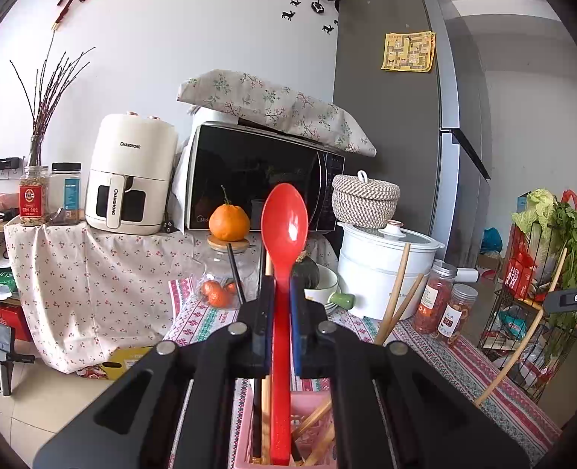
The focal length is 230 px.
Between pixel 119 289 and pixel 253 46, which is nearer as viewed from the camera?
pixel 119 289

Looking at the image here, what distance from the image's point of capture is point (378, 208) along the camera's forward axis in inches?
18.78

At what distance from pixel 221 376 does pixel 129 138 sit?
1.829ft

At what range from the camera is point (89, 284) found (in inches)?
15.76

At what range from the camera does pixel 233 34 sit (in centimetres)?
66.5

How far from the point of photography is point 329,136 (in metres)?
0.602

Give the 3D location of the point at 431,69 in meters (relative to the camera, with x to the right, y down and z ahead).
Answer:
(0.499, -0.555, 0.527)

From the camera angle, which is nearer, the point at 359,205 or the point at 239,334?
the point at 239,334

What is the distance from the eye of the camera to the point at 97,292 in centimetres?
41.6

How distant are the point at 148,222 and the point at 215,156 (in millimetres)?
233

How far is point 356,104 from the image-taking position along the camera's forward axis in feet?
2.746

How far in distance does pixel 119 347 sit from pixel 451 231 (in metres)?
0.934

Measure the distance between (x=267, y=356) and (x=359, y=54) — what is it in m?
1.155

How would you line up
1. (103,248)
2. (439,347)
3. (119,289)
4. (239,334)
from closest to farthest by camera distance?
(239,334) < (439,347) < (103,248) < (119,289)

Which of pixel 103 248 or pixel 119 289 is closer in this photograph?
pixel 103 248

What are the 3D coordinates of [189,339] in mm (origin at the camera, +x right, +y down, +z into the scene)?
(-151, 164, 308)

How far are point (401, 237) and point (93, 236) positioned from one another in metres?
0.702

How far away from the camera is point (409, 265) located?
1.295ft

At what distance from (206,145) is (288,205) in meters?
0.390

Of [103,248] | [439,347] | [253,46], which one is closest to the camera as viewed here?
[439,347]

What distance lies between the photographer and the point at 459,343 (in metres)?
0.348

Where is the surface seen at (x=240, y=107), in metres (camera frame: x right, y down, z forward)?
(-0.104, -0.277, 0.444)

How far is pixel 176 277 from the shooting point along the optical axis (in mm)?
543
